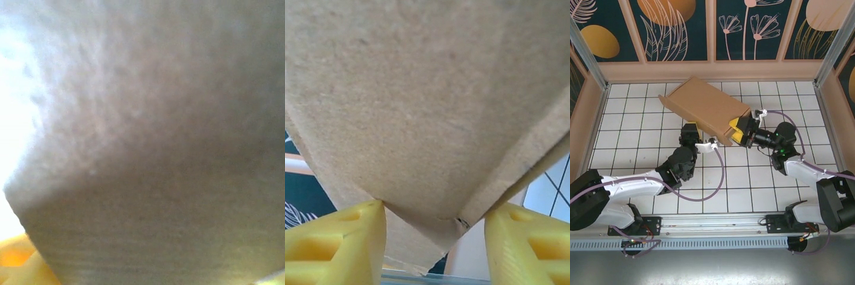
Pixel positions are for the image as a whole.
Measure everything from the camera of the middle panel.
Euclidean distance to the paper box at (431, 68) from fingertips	5.7 cm
